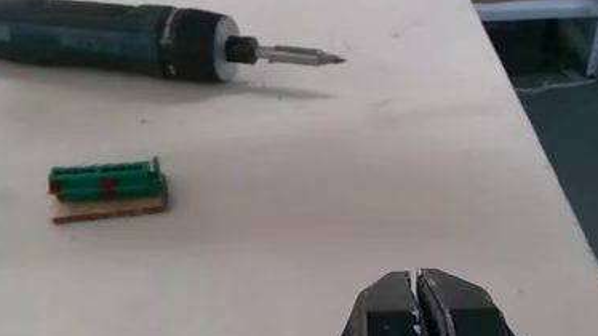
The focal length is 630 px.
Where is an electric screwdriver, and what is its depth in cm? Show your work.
Position in the image: (170, 42)
Opposite edges: (144, 72), (151, 6)
Span in the image = √((151 − 144)² + (72 − 6)²) = 66 px
Real span ≈ 3.6 cm
Depth = focal length × real span / span in the image = 630 × 3.6 / 66 = 34.4 cm
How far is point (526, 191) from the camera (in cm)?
29.1
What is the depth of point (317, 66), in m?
0.349
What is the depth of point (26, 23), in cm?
35.7
